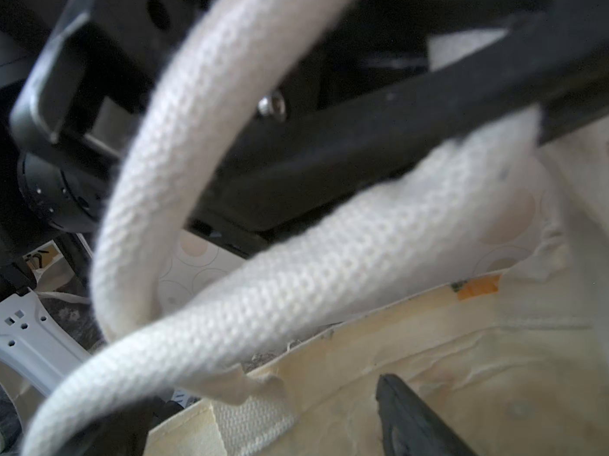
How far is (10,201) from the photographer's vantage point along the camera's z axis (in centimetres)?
12.4

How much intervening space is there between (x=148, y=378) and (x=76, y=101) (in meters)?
0.052

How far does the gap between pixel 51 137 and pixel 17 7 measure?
0.309ft

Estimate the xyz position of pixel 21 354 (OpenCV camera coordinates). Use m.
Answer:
(-0.286, 0.121, 0.257)

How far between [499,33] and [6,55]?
0.498ft

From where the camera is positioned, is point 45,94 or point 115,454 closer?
point 45,94

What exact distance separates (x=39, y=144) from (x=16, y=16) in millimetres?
91

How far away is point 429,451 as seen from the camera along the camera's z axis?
7.0 cm

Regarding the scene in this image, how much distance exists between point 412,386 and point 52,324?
0.345 metres

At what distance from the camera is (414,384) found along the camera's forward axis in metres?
0.188

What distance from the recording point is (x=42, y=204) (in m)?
0.119

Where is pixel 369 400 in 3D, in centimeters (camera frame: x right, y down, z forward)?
(3.7, 9.5, 17.8)

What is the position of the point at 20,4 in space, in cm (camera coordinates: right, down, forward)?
(-10.4, -7.7, 9.2)

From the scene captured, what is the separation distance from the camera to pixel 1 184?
120mm

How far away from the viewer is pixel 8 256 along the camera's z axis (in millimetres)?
129

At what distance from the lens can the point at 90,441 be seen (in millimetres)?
61

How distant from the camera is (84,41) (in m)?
0.052

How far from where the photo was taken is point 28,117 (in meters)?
0.045
